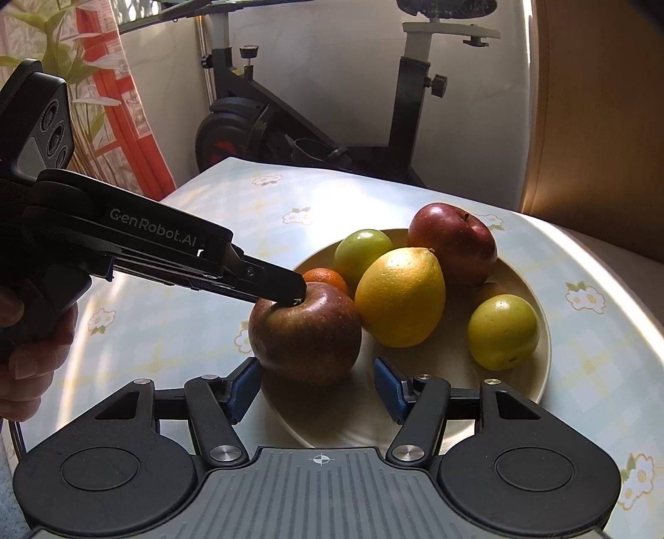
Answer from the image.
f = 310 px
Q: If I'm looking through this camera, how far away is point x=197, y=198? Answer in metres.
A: 0.449 m
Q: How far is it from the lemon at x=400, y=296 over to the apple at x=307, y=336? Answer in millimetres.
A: 58 mm
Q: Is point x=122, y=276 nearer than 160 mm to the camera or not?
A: No
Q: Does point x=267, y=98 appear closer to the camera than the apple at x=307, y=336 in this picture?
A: No
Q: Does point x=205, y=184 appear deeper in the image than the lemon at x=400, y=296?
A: Yes
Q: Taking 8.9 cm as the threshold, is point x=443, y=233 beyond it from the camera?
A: Yes
